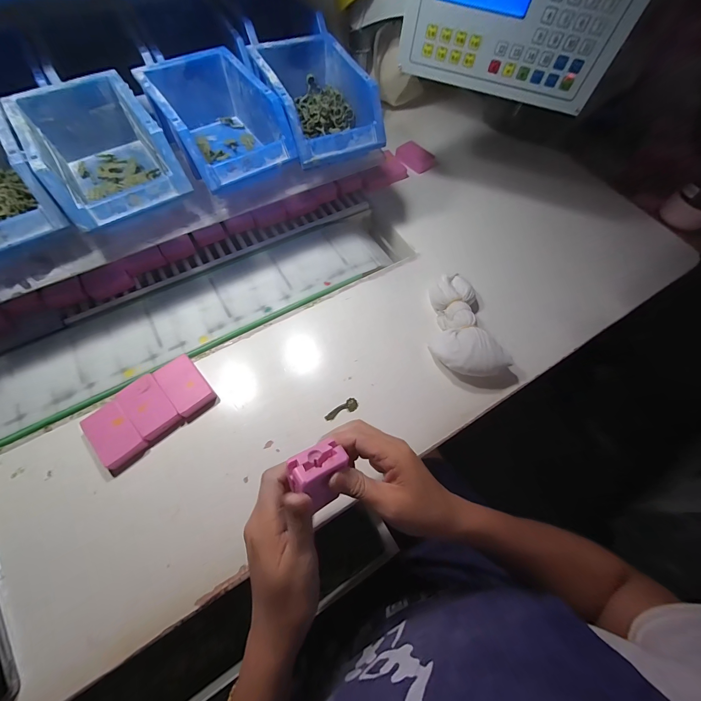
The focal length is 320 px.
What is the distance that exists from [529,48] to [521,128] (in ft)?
1.10

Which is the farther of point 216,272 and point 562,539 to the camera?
point 216,272

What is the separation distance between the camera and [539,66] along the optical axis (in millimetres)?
388

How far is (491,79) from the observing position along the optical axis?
40.8 cm

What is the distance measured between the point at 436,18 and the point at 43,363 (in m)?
0.65

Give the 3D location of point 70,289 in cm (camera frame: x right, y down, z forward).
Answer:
(-39.0, -8.5, 43.9)

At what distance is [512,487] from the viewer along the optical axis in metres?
1.06

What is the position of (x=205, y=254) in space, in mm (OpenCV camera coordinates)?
(-229, -152, 499)

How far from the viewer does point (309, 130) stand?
1.455 ft

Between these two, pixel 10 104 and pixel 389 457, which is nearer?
pixel 389 457

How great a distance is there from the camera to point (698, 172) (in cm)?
60.1

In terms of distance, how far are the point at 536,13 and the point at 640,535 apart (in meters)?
1.09

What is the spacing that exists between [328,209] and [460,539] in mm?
517

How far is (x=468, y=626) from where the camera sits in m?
0.24

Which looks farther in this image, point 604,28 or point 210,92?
point 210,92

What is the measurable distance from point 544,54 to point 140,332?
0.61 meters

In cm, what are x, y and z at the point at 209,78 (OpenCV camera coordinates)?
(-18.8, -36.3, 42.0)

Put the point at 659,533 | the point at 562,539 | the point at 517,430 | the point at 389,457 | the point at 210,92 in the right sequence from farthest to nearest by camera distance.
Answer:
the point at 517,430 > the point at 659,533 > the point at 210,92 > the point at 562,539 > the point at 389,457

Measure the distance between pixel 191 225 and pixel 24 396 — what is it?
0.29m

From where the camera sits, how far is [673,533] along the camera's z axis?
29.66 inches

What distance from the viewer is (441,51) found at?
403mm

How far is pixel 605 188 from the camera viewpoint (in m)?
0.58

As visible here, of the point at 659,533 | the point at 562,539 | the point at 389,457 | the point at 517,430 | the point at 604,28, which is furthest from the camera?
the point at 517,430
